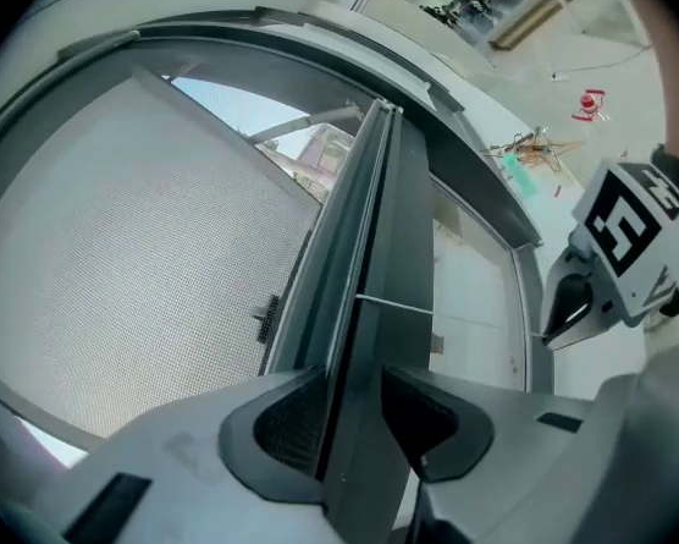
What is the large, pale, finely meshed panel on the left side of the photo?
A window screen

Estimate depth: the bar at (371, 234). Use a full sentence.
The bar at (371, 234) appears at a camera distance of 13.0 centimeters.

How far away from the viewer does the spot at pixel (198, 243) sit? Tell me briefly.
The spot at pixel (198, 243) sits 35.9 centimeters from the camera.

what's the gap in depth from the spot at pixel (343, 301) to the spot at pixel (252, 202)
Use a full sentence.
How much farther the spot at pixel (252, 202) is than the spot at pixel (343, 301) from the camera: 34.5 centimeters.

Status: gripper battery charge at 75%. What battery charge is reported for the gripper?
75%

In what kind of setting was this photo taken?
It was taken at a window with a dark frame, with a light-coloured surface beside it.

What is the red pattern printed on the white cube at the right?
The pattern is black, not red.

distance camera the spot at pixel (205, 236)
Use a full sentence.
The estimated depth of the spot at pixel (205, 236) from the camera is 37.2 centimeters.

